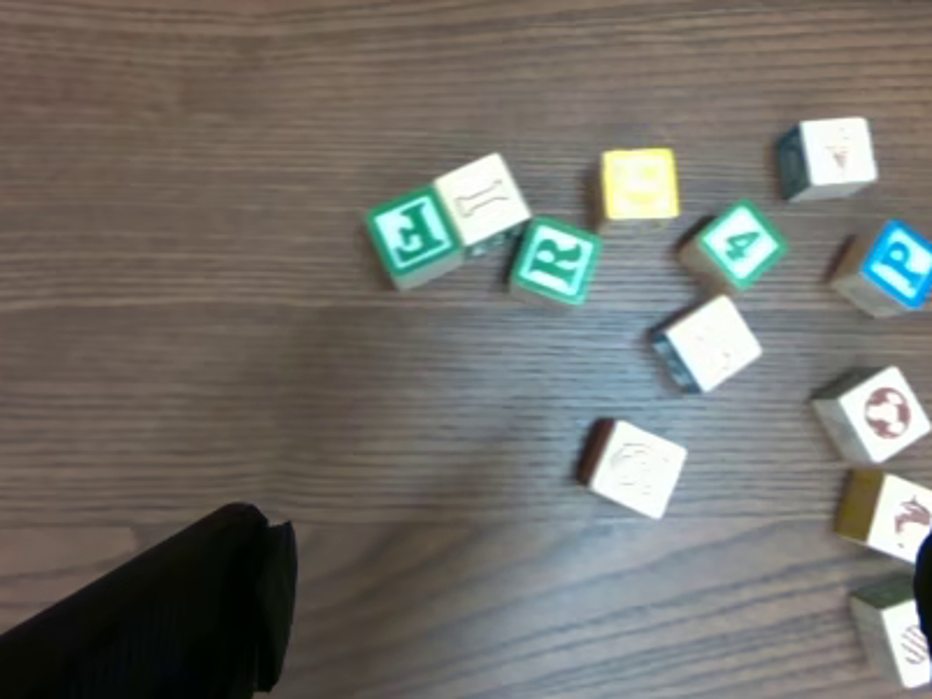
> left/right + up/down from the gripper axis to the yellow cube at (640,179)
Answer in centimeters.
2.6 centimeters to the right, 2.7 centimeters down
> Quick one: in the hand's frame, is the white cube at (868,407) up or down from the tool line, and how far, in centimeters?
11.0 centimeters down
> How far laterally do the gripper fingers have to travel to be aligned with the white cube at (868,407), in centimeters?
11.9 centimeters to the right
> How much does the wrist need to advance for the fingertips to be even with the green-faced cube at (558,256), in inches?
8.1 inches
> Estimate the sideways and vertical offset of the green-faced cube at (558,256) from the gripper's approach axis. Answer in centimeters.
0.7 centimeters to the left, 5.2 centimeters down
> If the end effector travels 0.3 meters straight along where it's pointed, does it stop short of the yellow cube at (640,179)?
no
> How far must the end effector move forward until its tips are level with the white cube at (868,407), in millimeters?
184 millimeters
